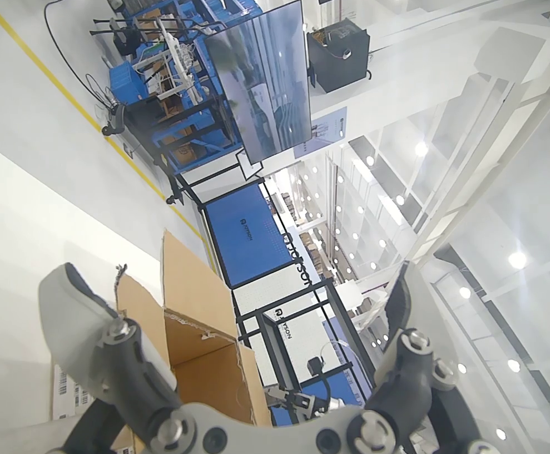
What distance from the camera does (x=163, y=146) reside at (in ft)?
9.613

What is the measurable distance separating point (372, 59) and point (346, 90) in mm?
654

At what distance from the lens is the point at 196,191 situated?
4.089 meters

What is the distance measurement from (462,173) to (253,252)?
5818 mm

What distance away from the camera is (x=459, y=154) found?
6.703 metres

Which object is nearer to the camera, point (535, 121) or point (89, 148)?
point (89, 148)

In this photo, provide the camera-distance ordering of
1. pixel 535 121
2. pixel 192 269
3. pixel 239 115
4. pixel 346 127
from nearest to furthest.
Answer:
pixel 192 269 → pixel 239 115 → pixel 346 127 → pixel 535 121

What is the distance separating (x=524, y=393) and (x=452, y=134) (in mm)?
7910

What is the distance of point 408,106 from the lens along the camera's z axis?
14.118ft

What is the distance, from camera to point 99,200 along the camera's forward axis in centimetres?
176.7

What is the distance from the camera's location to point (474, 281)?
831.2 cm

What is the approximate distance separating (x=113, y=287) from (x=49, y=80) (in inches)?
81.98

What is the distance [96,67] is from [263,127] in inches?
70.02

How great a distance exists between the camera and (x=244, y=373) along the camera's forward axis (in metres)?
0.536

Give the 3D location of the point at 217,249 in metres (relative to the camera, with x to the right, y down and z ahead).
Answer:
(-0.847, 0.331, 3.893)

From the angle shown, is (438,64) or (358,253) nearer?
(438,64)

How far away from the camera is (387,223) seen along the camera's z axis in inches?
318.88

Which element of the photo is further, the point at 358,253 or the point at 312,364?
the point at 358,253

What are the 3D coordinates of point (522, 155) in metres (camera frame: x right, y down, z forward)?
(5.814, -1.702, 6.124)

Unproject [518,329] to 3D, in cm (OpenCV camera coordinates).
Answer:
(739.2, 305.7, 743.5)

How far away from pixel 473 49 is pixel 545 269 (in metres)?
6.069

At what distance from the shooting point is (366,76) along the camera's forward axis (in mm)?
3845

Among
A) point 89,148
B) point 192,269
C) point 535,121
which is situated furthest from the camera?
point 535,121
